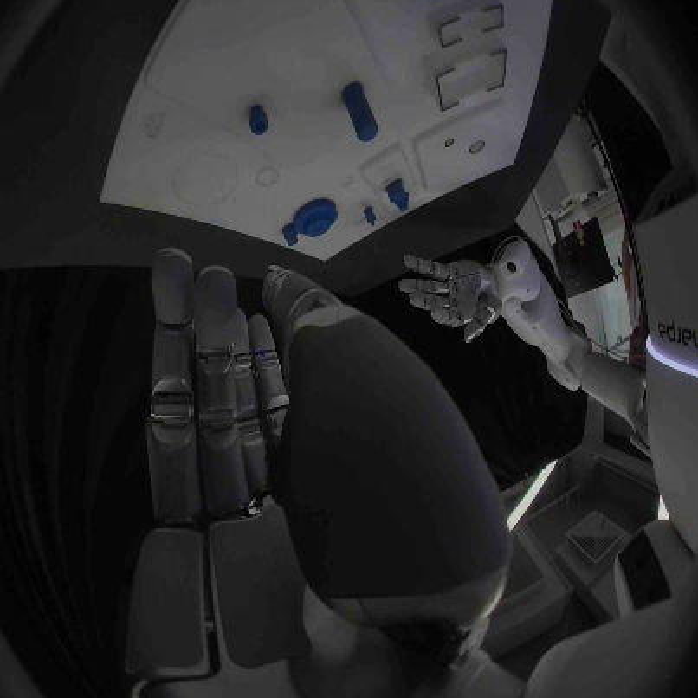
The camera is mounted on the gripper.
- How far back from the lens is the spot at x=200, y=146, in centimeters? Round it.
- 14 centimeters.
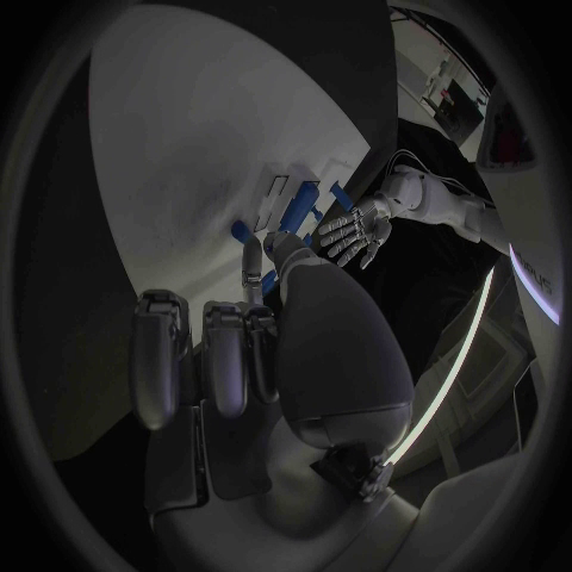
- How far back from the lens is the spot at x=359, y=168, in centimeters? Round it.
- 32 centimeters.
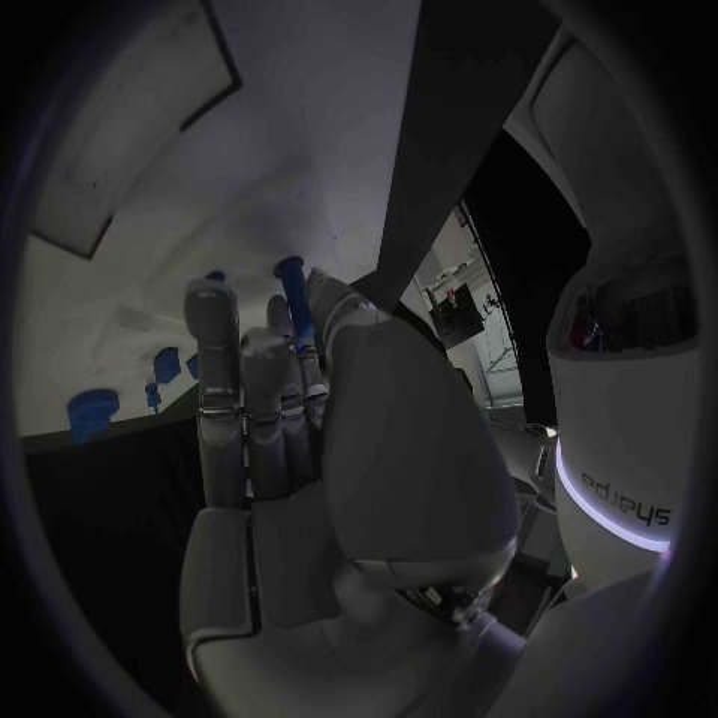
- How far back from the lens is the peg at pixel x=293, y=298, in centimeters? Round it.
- 12 centimeters.
